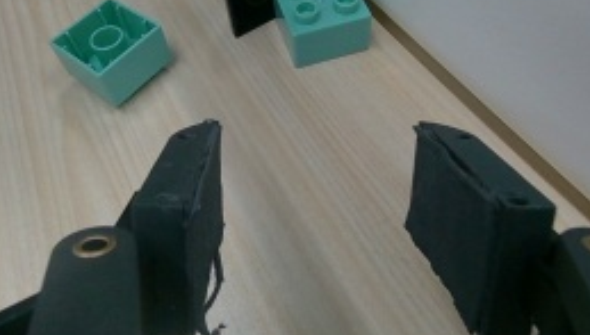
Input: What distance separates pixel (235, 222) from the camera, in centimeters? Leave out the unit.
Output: 16.5
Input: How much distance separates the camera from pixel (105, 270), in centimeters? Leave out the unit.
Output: 6.2
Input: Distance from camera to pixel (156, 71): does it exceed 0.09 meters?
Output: Yep.
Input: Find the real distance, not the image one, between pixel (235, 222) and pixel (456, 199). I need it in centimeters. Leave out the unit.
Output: 9.4
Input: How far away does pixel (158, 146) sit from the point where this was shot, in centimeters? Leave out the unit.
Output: 18.2
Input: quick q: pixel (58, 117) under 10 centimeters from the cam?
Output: Nope.
